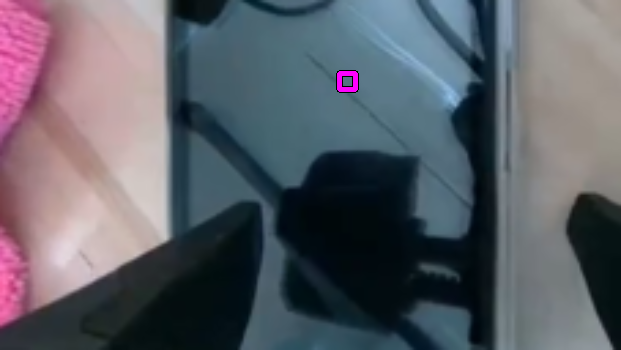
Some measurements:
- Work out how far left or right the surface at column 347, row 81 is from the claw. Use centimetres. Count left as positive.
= 1.7
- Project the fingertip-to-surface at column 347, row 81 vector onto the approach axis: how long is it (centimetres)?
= 0.9
